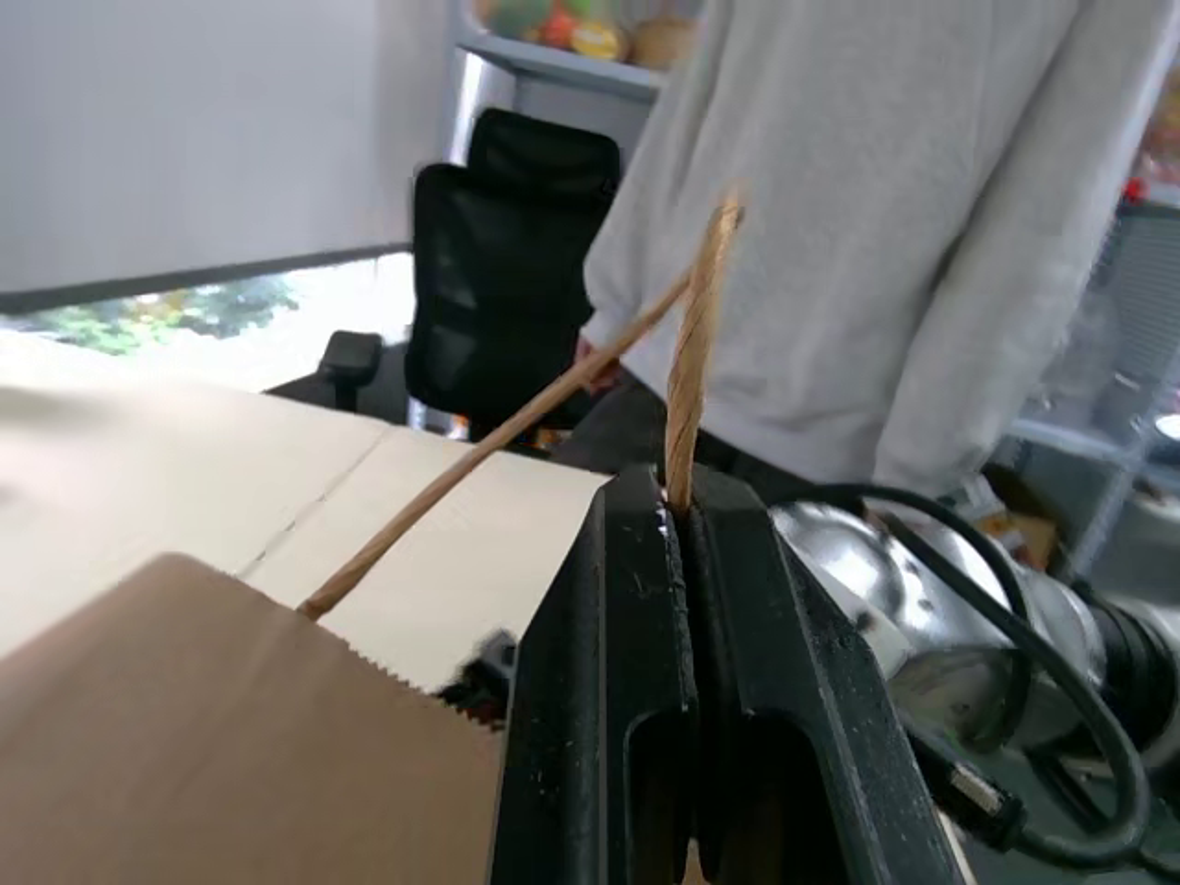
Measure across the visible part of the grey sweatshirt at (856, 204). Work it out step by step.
Actual size ~ 42.0 cm
Opposite edges: (647, 121), (1082, 295)
Size in the image = sqrt((1082 - 647)**2 + (295 - 121)**2) = 469 px
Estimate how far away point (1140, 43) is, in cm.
47.4
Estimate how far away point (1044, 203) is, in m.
0.512
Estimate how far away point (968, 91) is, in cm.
52.0
